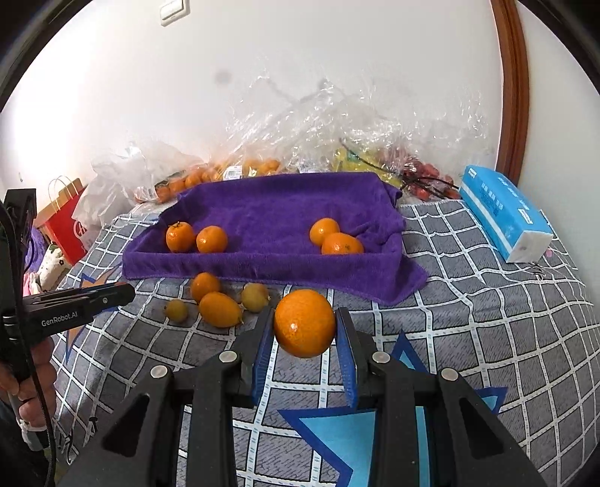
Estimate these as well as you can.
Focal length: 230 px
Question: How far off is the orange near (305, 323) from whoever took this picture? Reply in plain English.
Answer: The depth is 10.1 cm.

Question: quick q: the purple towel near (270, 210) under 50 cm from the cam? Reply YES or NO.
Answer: YES

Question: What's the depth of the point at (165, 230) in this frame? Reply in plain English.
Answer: That's 30.2 cm.

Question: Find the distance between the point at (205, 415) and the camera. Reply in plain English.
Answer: 4.8 cm or so.

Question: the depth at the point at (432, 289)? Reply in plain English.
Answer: Somewhere near 20.1 cm.

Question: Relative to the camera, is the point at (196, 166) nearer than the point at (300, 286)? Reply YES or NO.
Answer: NO

